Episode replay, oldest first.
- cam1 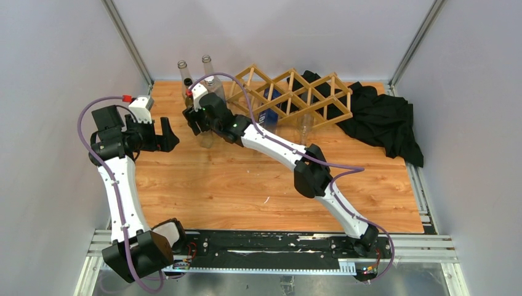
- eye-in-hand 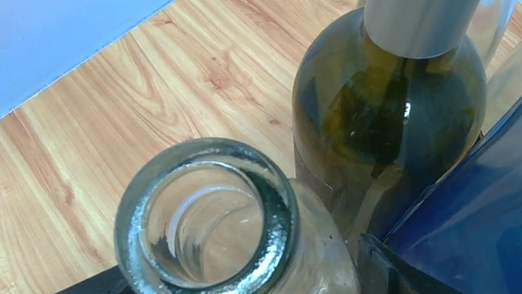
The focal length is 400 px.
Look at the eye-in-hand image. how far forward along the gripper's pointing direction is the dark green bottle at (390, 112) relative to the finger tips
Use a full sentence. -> In the gripper's forward direction, the gap from the tips to the dark green bottle at (390, 112) measures 2.0cm.
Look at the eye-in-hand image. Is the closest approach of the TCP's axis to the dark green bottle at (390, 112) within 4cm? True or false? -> false
